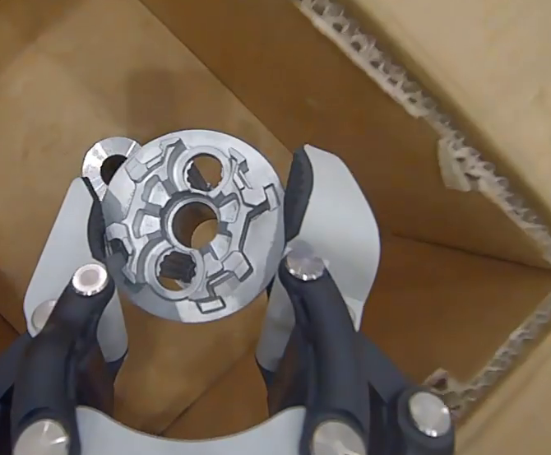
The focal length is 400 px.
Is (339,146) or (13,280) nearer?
(339,146)

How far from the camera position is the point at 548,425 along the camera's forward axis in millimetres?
140

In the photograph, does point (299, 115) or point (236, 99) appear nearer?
point (299, 115)

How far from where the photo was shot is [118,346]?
0.091 m

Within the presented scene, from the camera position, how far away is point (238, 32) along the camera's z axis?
0.168 meters

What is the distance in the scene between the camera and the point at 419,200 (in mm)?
178

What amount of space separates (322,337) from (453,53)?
97mm

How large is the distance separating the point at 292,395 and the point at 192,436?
0.658 feet

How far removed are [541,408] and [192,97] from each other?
0.227 meters

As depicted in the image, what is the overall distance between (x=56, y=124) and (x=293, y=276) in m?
0.226

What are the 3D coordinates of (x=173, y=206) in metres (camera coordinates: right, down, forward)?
(-0.027, -0.004, 0.102)

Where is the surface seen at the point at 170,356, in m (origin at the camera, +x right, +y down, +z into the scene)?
(-0.071, 0.087, 0.275)

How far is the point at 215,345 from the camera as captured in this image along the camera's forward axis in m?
0.280

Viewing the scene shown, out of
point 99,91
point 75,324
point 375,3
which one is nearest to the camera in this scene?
point 75,324

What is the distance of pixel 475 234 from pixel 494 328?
1.30 inches

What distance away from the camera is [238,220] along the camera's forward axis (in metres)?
0.104

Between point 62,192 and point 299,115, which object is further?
point 62,192

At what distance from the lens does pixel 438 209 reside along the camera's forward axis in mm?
171

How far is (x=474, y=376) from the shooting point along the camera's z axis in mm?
148

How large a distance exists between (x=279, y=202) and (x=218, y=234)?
0.71 inches

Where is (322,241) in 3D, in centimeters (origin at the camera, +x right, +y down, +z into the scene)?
(1.0, 0.4, 9.5)

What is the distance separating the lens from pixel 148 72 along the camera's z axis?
0.247m

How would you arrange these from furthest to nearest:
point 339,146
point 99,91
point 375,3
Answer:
point 99,91
point 339,146
point 375,3
